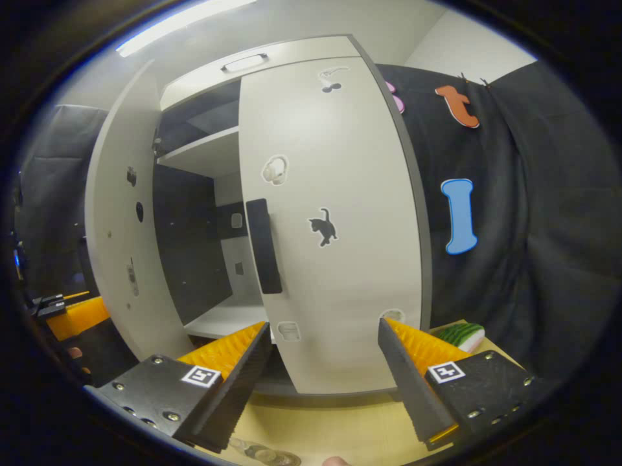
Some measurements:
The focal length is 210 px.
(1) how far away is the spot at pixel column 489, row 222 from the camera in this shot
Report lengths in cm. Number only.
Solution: 56.1
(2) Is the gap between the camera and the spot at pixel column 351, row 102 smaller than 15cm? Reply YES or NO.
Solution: NO.
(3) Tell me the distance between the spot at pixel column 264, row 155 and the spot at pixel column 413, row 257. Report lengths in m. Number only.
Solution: 0.287
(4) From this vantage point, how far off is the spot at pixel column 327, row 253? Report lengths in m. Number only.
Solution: 0.298
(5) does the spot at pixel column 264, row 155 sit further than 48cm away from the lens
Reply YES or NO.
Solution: NO.
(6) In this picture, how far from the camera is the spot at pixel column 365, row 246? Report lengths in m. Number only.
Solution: 0.287
